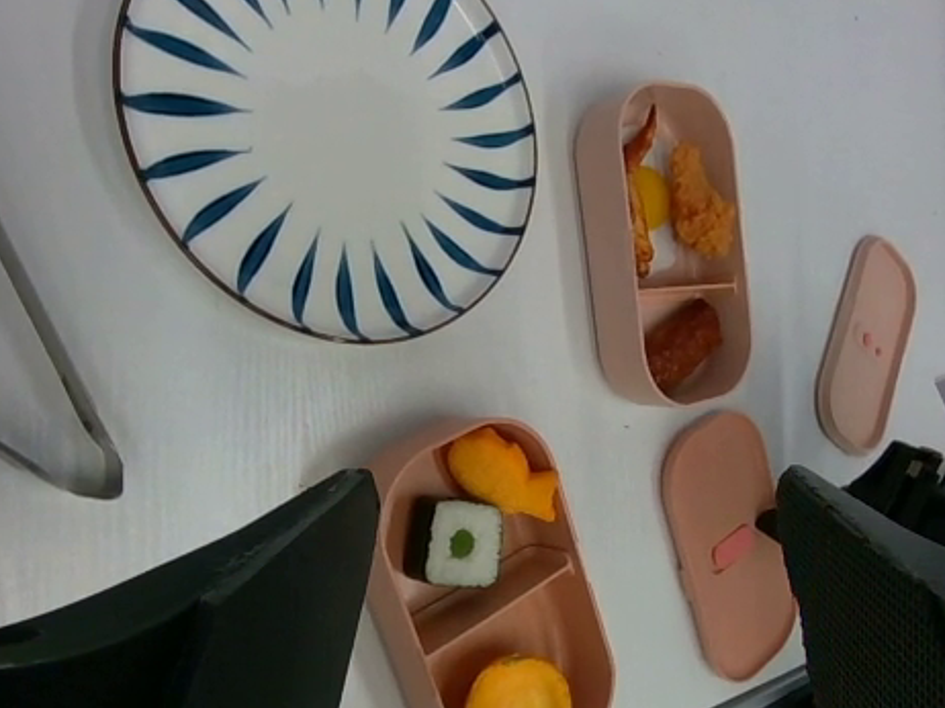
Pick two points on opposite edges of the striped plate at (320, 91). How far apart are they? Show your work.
True span ≈ 19.9 cm
Edge pixels: (119, 117), (530, 117)
Span in pixels = 530 − 119 = 411 px
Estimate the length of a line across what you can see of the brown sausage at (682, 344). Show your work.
True span ≈ 3.6 cm
Edge pixels: (664, 321), (699, 364)
Span in pixels = √((699 − 664)² + (364 − 321)²) = 55 px
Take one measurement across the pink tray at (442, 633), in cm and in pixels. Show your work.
True span ≈ 11.1 cm
Edge pixels: (382, 641), (588, 581)
Span in pixels = √((588 − 382)² + (641 − 581)²) = 215 px
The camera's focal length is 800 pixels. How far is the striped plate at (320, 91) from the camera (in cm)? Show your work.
Distance from the camera = focal length × true span ÷ span in pixels = 800 × 19.9 ÷ 411 = 38.7 cm
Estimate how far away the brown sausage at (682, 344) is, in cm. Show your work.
Distance from the camera = focal length × true span ÷ span in pixels = 800 × 3.6 ÷ 55 = 52.4 cm
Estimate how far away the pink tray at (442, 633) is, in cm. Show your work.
Distance from the camera = focal length × true span ÷ span in pixels = 800 × 11.1 ÷ 215 = 41.3 cm
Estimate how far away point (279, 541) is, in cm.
10.6
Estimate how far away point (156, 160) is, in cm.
31.5
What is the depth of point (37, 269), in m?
0.296
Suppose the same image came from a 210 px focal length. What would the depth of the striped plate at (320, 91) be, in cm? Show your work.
Distance from the camera = focal length × true span ÷ span in pixels = 210 × 19.9 ÷ 411 = 10.2 cm
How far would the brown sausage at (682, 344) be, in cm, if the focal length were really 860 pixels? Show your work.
Distance from the camera = focal length × true span ÷ span in pixels = 860 × 3.6 ÷ 55 = 56.3 cm
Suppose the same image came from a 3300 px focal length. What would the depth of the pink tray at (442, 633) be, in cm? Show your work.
Distance from the camera = focal length × true span ÷ span in pixels = 3300 × 11.1 ÷ 215 = 170.4 cm
